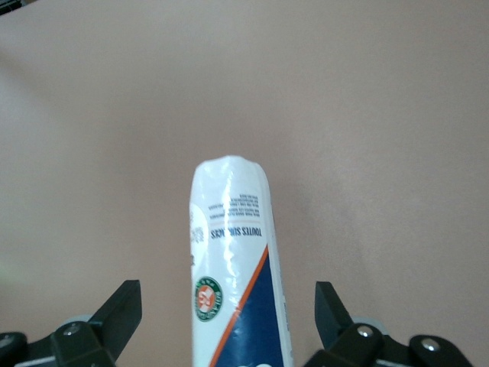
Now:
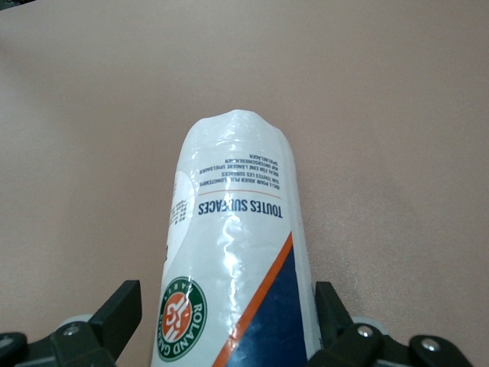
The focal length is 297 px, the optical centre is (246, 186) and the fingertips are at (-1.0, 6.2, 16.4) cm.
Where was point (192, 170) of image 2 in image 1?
[203, 206]
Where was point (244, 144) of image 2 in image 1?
[235, 186]
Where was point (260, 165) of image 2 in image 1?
[247, 201]
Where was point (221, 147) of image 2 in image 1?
[220, 190]
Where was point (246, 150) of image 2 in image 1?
[237, 191]
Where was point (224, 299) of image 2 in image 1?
[231, 288]
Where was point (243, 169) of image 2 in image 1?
[236, 206]
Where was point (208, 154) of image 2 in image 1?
[213, 194]
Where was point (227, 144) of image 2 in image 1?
[224, 187]
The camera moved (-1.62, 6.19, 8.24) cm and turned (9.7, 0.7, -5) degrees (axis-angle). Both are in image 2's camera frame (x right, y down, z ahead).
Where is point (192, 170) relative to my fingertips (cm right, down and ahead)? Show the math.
Match in image 1: (203, 206)
Lens distortion: small
Without the rotation = (203, 206) rotated by (-9.7, -0.7, 5) degrees = (194, 253)
Disparity in y = 253 − 170 = 83 px
Pixels from centre = 253 − 186 = 67 px
Depth = (focal length × move down − pixels from centre × move ahead) / disparity = (297 × 6.19 − 67 × 8.24) / 83 = (1838.43 − 552.08) / 83 = 1286.35 / 83 = 15.5 cm
Right of the camera = (x − centre x) × depth / focal length = (192 − 246) × 15.5 / 297 = -2.8 cm
Down from the camera = (y − centre y) × depth / focal length = (170 − 186) × 15.5 / 297 = -0.8 cm
Offset = (right, down, depth) − fingertips = (-2.8, -0.8, 15.5) − (-1.0, 6.2, 16.4) = (-1.8, -7.0, -0.9) cm
Is that point where the fingertips would close? no
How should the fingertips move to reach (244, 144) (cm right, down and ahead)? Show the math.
Match in image 1: (235, 186)
Lens distortion: small
Without the rotation = (235, 186) rotated by (-9.7, -0.7, 5) degrees = (229, 236)
Disparity in y = 236 − 144 = 92 px
Pixels from centre = 236 − 186 = 50 px
Depth = (focal length × move down − pixels from centre × move ahead) / disparity = (297 × 6.19 − 50 × 8.24) / 92 = (1838.43 − 412) / 92 = 1426.43 / 92 = 15.5 cm
Right of the camera = (x − centre x) × depth / focal length = (244 − 246) × 15.5 / 297 = -0.1 cm
Down from the camera = (y − centre y) × depth / focal length = (144 − 186) × 15.5 / 297 = -2.2 cm
Offset = (right, down, depth) − fingertips = (-0.1, -2.2, 15.5) − (-1.0, 6.2, 16.4) = (0.9, -8.4, -0.9) cm
Is that point where the fingertips would close? no
